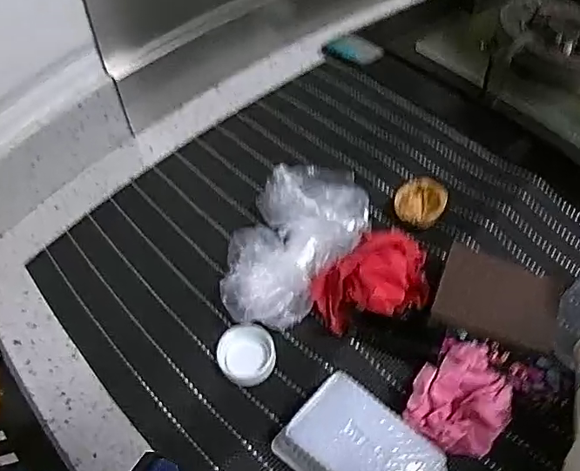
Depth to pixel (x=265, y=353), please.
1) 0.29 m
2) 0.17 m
1
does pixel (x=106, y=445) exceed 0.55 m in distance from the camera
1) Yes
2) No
2
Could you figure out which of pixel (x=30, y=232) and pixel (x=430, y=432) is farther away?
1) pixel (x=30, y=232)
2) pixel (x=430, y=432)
1
